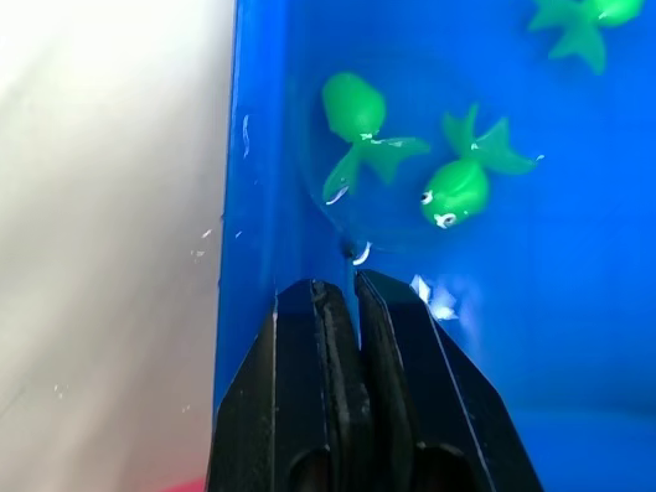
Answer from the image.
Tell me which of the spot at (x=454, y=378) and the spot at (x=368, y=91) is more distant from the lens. The spot at (x=368, y=91)
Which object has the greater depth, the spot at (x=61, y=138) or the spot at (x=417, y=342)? The spot at (x=61, y=138)
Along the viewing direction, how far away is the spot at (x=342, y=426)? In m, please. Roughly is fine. 0.06 m
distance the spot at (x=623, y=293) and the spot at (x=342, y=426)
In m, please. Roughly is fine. 0.15 m
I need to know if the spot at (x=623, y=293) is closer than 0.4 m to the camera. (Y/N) Y
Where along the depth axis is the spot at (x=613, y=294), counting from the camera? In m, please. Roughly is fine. 0.17 m
